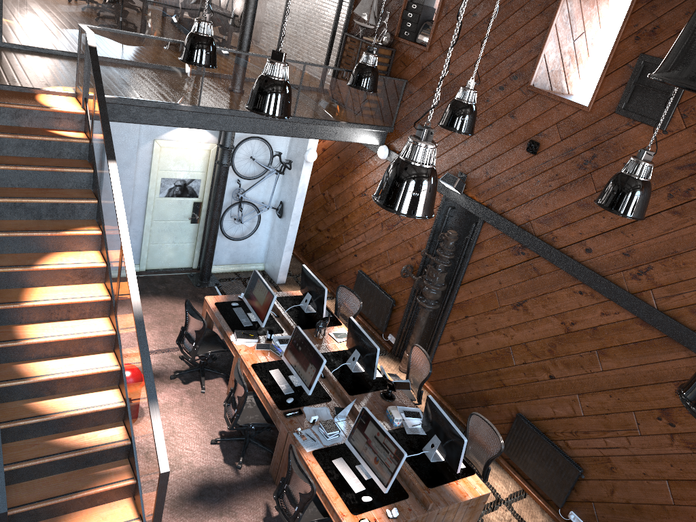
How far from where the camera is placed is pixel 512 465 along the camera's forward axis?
7.74 meters

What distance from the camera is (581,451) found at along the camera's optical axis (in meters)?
6.91

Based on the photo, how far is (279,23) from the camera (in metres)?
9.56

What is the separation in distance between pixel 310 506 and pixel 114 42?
5.37m

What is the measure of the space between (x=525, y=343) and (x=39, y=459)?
17.8 ft

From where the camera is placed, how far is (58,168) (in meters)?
6.00

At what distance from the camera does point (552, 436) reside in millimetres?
7231

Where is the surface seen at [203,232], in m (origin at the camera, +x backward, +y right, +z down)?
(-10.13, -2.43, -0.47)

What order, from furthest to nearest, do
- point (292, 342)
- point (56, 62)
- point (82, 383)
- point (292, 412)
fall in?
1. point (56, 62)
2. point (292, 342)
3. point (292, 412)
4. point (82, 383)

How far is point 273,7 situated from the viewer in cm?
939

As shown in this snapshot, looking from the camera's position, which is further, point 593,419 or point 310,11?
point 310,11

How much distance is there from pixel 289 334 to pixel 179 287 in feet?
8.82

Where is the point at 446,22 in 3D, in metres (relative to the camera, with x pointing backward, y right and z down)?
(-8.35, 1.37, -3.30)

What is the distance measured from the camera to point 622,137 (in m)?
6.35

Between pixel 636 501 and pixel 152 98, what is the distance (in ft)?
23.2

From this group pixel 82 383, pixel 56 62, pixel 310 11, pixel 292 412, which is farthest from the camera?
pixel 310 11

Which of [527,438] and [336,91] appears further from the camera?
[336,91]

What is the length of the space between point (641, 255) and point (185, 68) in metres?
5.57

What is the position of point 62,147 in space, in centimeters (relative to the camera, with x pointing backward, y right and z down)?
(-619, -293, -117)

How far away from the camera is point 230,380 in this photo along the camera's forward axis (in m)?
7.61

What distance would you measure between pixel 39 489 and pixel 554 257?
5.72 meters

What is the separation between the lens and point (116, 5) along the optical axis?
822cm
